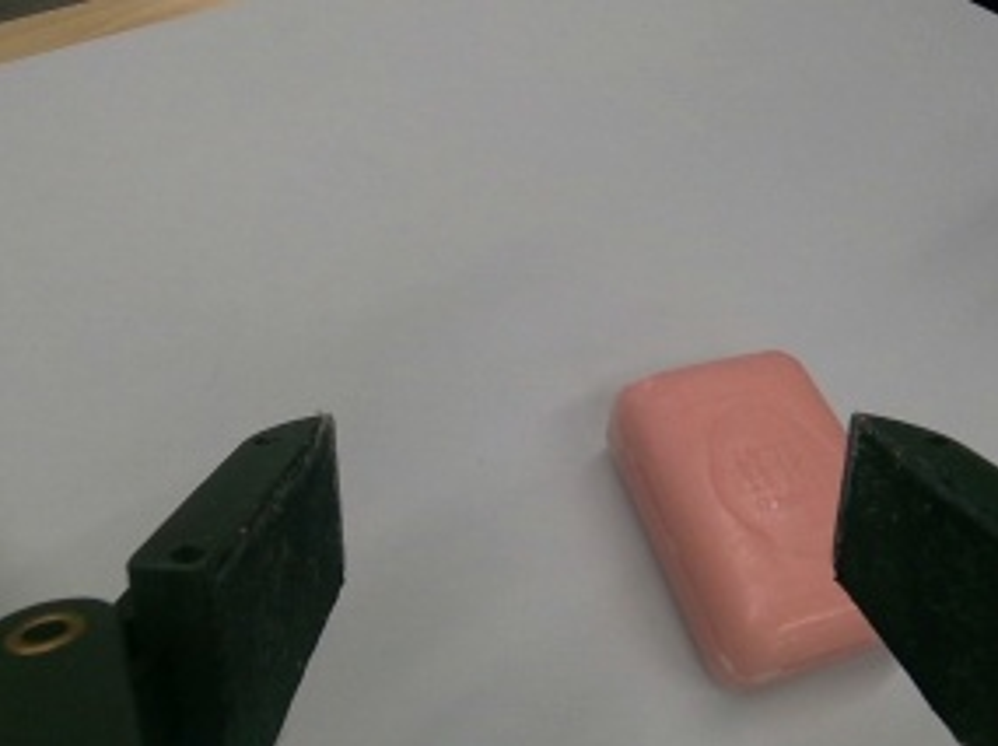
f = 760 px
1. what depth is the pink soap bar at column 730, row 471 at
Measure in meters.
Roughly 0.176 m.
